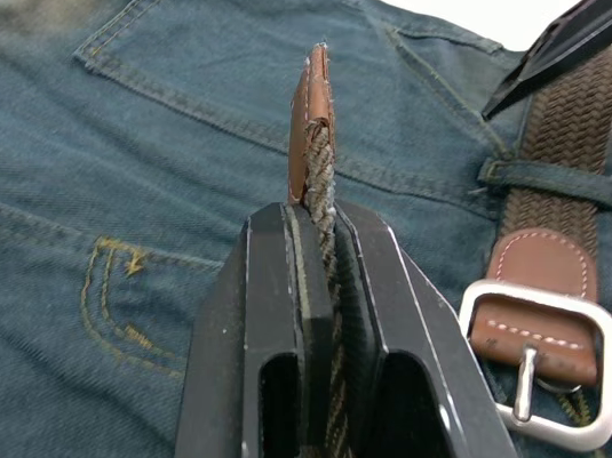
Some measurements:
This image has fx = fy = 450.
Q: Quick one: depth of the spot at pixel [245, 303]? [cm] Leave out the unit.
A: 6.2
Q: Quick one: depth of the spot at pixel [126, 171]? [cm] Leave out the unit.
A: 17.8
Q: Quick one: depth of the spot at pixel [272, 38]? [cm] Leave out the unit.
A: 25.7
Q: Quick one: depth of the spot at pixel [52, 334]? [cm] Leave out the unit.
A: 12.8
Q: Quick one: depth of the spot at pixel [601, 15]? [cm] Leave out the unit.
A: 15.8
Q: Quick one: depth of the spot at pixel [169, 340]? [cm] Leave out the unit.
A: 13.2
